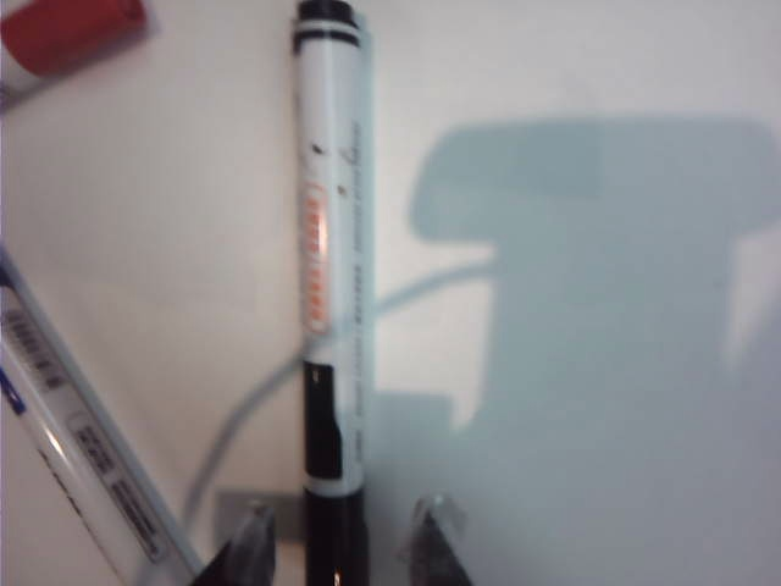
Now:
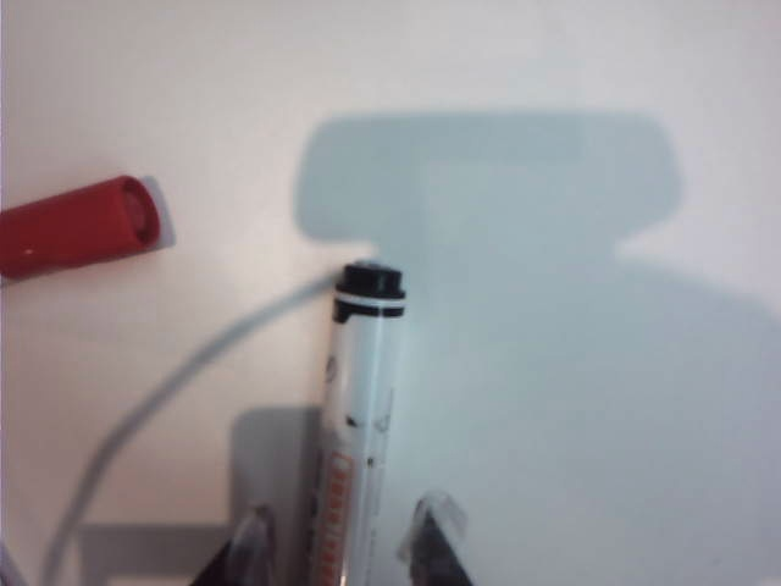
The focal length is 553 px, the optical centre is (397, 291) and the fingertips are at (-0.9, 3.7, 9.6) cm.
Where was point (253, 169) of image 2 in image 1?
out of view
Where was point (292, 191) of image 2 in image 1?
out of view
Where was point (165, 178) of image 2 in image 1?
out of view
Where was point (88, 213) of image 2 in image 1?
[84, 2]
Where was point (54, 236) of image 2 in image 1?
[58, 28]
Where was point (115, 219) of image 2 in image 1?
[105, 5]
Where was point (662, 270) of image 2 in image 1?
out of view
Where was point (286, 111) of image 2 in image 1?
out of view
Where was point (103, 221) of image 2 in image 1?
[96, 6]
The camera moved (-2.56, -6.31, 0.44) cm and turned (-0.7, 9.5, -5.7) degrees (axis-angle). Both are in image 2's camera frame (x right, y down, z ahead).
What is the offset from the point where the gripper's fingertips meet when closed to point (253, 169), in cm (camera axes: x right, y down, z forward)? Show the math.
In image 1: out of view, so can't triangulate
Estimated depth ≈ 12.3 cm
Right of the camera = (x − centre x) × depth ÷ focal length = (253 − 397) × 12.3 ÷ 553 = -3.2 cm
Down from the camera = (y − centre y) × depth ÷ focal length = (169 − 291) × 12.3 ÷ 553 = -2.7 cm
From the fingertips = (right, down, depth) − fingertips = (-3.2, -2.7, 12.3) − (-0.9, 3.7, 9.6) = (-2.3, -6.4, 2.7) cm
Would the fingertips close on that exact spot? no
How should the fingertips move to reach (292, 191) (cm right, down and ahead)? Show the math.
In image 1: out of view, so can't triangulate
Estimated depth ≈ 12.3 cm
Right of the camera = (x − centre x) × depth ÷ focal length = (292 − 397) × 12.3 ÷ 553 = -2.3 cm
Down from the camera = (y − centre y) × depth ÷ focal length = (191 − 291) × 12.3 ÷ 553 = -2.2 cm
From the fingertips = (right, down, depth) − fingertips = (-2.3, -2.2, 12.3) − (-0.9, 3.7, 9.6) = (-1.4, -5.9, 2.7) cm
Would the fingertips close on that exact spot? no
